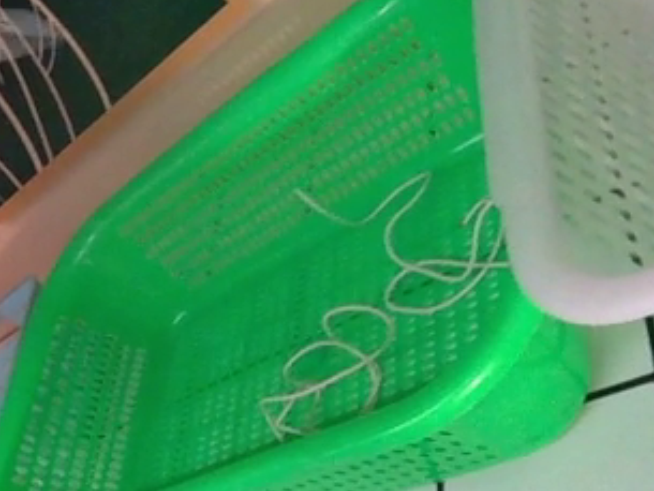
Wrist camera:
Tell me which of the surface at <194, 337> and the surface at <275, 125> is more distant from the lens. Return JSON.
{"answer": "surface at <194, 337>"}
What's the range from the camera to the surface at <444, 157>? Report lengths in mm. Return JSON.
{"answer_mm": 496}
Camera-to-surface at <39, 408> range? Report lengths in mm. Return JSON.
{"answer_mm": 518}
When you look at this photo, can you tell me which of the two, the surface at <610, 412> or the surface at <256, 234>, is positioned farther away from the camera that took it? Return JSON.
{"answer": "surface at <256, 234>"}
how far the surface at <610, 412> from the surface at <39, 408>
Report lengths in mm. Return JSON.
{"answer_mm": 343}
